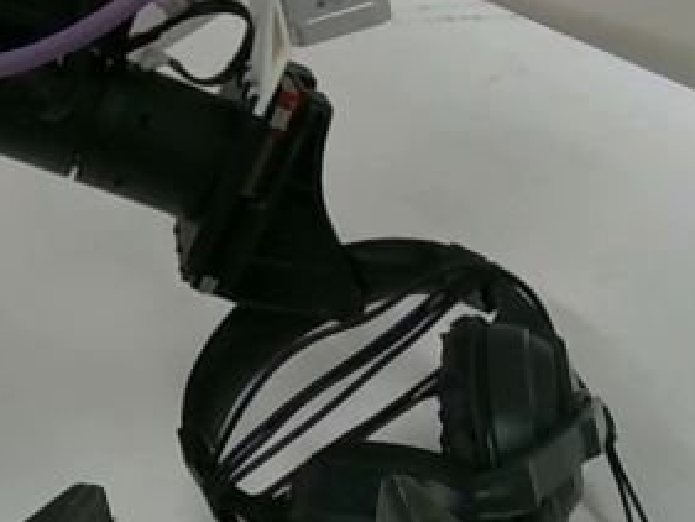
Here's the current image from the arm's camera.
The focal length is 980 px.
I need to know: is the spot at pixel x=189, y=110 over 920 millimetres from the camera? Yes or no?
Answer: no
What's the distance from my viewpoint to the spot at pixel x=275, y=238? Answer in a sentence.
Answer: The image puts the spot at pixel x=275, y=238 at a depth of 439 millimetres.
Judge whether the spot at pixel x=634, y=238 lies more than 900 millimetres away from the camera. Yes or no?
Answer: no
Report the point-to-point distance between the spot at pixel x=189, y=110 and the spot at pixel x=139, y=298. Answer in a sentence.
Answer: The actual distance between the spot at pixel x=189, y=110 and the spot at pixel x=139, y=298 is close to 269 millimetres.
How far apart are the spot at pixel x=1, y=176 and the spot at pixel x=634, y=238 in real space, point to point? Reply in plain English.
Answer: Straight-line distance, the spot at pixel x=1, y=176 to the spot at pixel x=634, y=238: 520 millimetres.
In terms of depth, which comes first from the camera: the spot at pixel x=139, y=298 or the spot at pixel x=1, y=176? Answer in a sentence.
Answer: Comparing the spot at pixel x=139, y=298 and the spot at pixel x=1, y=176, the smaller distance from the camera belongs to the spot at pixel x=139, y=298.
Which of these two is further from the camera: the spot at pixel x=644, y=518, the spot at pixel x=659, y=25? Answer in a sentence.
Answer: Checking the spot at pixel x=644, y=518 against the spot at pixel x=659, y=25, the farther from the camera turns out to be the spot at pixel x=659, y=25.
